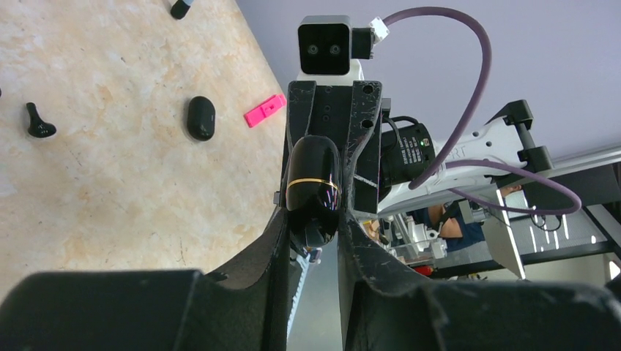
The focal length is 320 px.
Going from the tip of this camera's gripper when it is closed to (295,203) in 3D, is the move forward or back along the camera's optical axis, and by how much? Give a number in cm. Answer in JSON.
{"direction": "back", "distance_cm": 2.2}

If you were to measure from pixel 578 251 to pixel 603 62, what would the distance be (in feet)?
14.876

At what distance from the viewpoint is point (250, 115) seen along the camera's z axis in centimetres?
57.0

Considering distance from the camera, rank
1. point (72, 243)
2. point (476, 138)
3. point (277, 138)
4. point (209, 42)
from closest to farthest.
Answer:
point (72, 243), point (476, 138), point (209, 42), point (277, 138)

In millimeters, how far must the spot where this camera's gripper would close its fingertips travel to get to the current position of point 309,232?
19

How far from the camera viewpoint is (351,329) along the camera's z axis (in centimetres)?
9.3

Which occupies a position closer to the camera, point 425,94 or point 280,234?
point 280,234

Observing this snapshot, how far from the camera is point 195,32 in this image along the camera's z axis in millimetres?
502

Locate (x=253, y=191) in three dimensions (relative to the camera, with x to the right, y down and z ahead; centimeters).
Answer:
(-10.3, 2.6, 52.1)

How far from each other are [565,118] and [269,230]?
32.96 inches

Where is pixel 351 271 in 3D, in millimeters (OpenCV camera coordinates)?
(11, 28, 93)

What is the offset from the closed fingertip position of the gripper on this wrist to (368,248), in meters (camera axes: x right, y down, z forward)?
(0.017, 0.004, -0.051)

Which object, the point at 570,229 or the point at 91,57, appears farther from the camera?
the point at 570,229

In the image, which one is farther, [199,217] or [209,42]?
[209,42]

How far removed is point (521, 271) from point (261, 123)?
94.6cm

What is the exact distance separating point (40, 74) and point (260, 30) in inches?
20.16

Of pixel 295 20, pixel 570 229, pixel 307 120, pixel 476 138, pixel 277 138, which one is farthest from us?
pixel 570 229

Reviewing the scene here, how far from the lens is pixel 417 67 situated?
707mm

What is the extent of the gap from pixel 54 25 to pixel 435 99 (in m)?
0.689

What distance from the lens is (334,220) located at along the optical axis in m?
0.131

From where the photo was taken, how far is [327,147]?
0.135 metres

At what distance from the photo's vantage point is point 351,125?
0.211 metres

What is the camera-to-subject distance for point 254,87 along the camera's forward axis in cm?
62.6

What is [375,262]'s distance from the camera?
0.287 feet

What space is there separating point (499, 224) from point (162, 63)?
103.0 centimetres

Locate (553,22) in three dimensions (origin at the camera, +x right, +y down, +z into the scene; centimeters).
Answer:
(45.7, -29.5, 60.1)

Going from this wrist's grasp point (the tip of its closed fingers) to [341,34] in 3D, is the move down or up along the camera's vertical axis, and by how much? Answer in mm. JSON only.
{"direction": "up", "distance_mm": 128}
